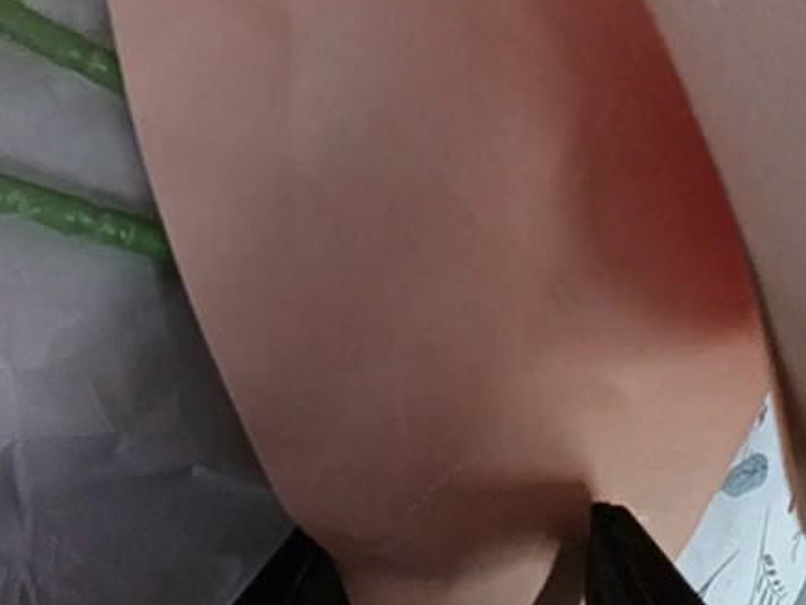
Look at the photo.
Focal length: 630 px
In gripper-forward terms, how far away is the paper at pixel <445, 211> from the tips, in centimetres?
Around 2.7 centimeters to go.

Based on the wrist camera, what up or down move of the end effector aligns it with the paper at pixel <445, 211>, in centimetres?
I'd say 4.5 centimeters up.

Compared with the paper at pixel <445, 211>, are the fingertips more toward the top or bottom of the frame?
The fingertips are closer to the bottom edge than the paper at pixel <445, 211>.

